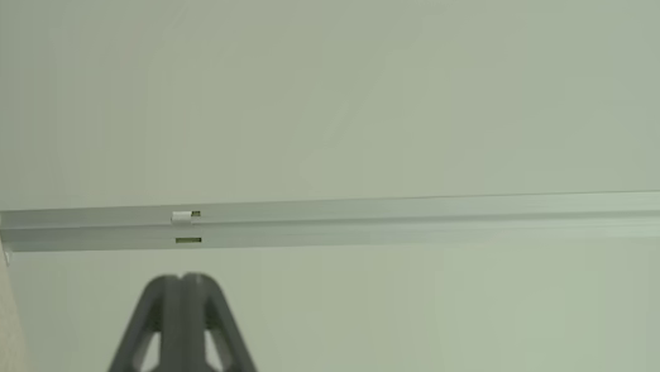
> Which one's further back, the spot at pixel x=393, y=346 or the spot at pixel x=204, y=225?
The spot at pixel x=393, y=346 is more distant.
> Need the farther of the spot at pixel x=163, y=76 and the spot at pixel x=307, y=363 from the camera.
It would be the spot at pixel x=307, y=363.
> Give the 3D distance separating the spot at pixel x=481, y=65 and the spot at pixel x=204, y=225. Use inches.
Somewhere around 12.3 inches.
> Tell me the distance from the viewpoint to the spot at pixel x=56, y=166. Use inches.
Roughly 25.5 inches.
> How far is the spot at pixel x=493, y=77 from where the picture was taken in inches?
The camera is 26.1 inches from the spot at pixel x=493, y=77.
